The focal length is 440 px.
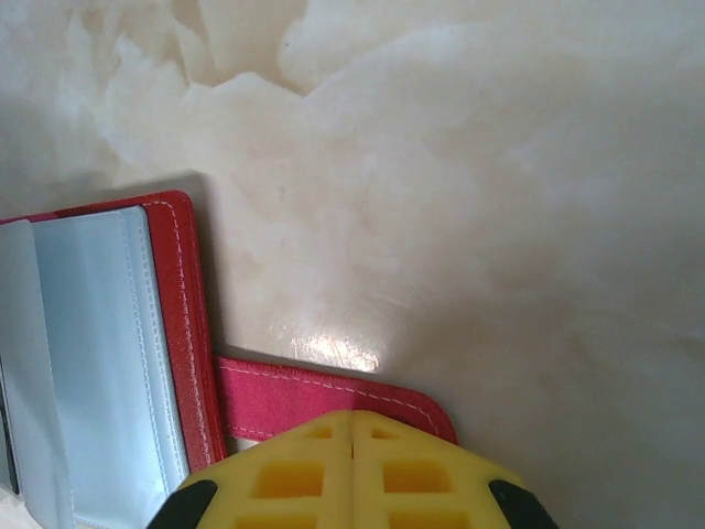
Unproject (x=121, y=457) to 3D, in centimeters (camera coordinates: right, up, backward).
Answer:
(-6.4, -5.2, -11.9)

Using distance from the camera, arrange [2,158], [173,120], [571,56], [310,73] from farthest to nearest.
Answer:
[2,158] > [173,120] > [310,73] > [571,56]

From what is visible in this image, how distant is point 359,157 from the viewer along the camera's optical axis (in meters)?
0.086

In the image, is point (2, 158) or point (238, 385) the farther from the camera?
point (2, 158)

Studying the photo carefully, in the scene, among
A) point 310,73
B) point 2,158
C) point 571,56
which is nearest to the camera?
point 571,56

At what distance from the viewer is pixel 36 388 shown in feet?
0.430

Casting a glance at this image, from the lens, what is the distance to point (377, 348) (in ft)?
0.295

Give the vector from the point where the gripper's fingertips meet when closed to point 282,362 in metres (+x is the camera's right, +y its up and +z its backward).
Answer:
(-0.017, 0.013, -0.009)

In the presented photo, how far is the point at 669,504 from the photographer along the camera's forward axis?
69 mm

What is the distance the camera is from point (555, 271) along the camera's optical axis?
0.236 ft

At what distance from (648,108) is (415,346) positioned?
0.179 feet

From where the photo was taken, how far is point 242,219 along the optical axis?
0.102 meters

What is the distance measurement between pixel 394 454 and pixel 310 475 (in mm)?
15

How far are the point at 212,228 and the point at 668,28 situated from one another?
0.312 ft

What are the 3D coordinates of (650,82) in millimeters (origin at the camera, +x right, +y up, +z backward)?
(43, 27, -62)

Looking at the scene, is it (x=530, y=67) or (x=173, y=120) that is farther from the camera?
(x=173, y=120)

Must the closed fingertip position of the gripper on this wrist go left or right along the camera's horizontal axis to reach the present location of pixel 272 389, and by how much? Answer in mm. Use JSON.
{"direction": "left", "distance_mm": 19}

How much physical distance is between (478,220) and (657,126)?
0.095 ft

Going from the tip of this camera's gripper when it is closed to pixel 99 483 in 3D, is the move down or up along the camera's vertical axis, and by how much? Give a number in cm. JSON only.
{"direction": "down", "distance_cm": 2.7}

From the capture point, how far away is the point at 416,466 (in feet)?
0.234

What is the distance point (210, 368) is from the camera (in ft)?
0.346

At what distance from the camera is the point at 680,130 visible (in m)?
0.061

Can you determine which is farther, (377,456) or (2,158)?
(2,158)

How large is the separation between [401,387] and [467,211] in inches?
1.49

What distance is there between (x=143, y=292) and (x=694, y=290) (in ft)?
0.368

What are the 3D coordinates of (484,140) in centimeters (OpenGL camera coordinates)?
(2.3, 2.2, -7.4)

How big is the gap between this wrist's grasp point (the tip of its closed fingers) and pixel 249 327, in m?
0.036
